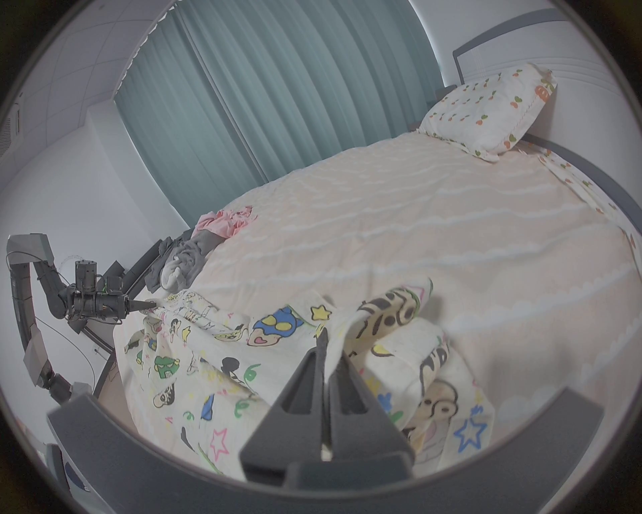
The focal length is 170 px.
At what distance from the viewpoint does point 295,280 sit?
25.0cm

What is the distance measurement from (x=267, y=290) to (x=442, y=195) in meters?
0.331

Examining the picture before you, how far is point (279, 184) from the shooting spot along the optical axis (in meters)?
0.991

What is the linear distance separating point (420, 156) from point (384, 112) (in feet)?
3.226

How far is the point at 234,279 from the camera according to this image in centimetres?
32.6

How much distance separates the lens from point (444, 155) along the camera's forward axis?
1.262 feet

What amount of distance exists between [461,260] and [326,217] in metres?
0.267

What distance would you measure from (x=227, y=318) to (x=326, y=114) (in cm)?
148.2

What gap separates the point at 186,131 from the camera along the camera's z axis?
127.2 centimetres

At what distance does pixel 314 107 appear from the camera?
107.3 centimetres

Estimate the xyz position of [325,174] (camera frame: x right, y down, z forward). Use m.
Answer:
(0.022, -0.346, 0.682)

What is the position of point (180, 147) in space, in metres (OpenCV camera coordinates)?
(-1.577, -1.232, 1.402)

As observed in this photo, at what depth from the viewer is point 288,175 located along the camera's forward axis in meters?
1.160

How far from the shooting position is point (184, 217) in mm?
2098

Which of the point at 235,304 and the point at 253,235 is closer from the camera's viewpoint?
the point at 235,304

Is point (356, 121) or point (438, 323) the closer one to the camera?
point (438, 323)

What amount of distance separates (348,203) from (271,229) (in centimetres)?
20.7

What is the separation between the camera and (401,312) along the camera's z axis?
0.101 meters

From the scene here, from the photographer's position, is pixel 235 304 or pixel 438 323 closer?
pixel 438 323

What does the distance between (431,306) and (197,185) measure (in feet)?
7.914

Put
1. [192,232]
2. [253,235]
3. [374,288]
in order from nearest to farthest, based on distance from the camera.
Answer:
[374,288] → [253,235] → [192,232]

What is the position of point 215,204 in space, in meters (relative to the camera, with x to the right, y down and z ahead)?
(-1.292, -0.646, 1.873)

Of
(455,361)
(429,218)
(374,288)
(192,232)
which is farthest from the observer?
(192,232)
